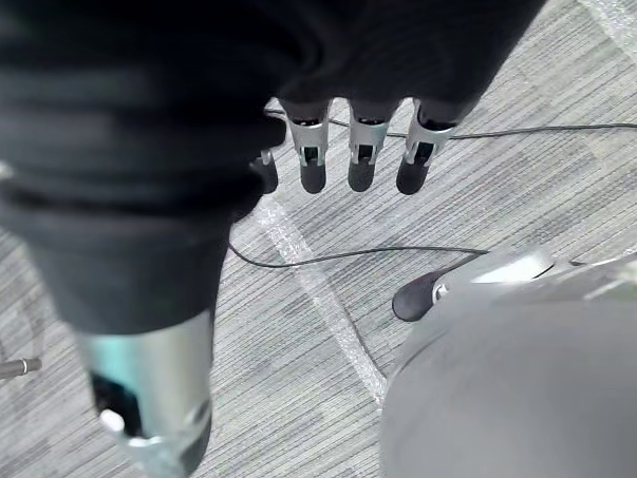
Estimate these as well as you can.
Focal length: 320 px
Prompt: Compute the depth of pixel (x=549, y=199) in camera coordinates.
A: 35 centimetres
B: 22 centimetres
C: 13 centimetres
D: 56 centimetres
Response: D

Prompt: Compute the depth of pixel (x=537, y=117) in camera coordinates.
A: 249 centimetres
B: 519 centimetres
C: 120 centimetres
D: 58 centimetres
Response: D

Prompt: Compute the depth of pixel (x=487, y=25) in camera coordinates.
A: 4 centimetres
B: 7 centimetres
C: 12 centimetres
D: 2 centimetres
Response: B

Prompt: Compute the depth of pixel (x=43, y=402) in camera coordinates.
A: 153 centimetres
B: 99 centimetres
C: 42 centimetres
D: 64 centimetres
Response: D

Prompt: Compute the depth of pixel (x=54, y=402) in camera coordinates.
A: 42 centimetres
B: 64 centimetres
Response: B

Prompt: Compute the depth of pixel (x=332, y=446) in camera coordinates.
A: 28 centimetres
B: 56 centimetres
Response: B

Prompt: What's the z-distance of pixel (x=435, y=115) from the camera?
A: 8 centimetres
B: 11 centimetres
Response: B

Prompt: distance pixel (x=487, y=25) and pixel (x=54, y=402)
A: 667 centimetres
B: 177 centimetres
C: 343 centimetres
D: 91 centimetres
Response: D

